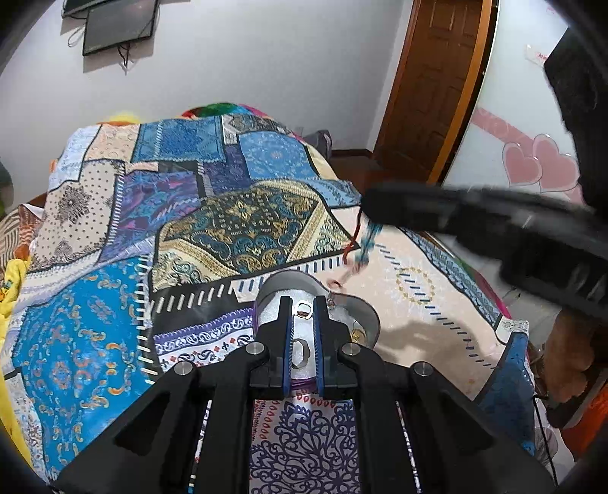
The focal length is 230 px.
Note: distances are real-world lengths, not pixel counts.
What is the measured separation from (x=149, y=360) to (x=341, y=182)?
1.403 feet

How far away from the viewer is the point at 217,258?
0.224m

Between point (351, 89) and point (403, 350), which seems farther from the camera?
point (351, 89)

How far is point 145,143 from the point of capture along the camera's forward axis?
48.1 cm

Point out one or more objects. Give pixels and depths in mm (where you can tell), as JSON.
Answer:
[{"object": "blue beaded bracelet", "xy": [367, 243]}, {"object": "small ring", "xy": [304, 309]}, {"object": "box", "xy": [357, 310], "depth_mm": 189}]

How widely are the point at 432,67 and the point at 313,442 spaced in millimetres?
2143

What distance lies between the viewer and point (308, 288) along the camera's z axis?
0.652 ft

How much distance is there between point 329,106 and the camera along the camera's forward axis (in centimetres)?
159.7

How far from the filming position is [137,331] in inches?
6.22

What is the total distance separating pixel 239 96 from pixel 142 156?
1014 millimetres

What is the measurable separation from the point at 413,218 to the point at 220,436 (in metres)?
0.093

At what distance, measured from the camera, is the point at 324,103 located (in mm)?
1554

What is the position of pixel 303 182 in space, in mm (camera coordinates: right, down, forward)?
(-2, -103, 377)

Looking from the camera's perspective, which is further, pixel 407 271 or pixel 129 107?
pixel 129 107

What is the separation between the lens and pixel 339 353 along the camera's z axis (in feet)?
0.249

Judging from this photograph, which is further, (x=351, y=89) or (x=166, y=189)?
(x=351, y=89)

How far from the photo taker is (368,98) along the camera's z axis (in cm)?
170.7

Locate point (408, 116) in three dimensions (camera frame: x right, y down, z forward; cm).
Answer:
(87.7, -108.8, 161.7)
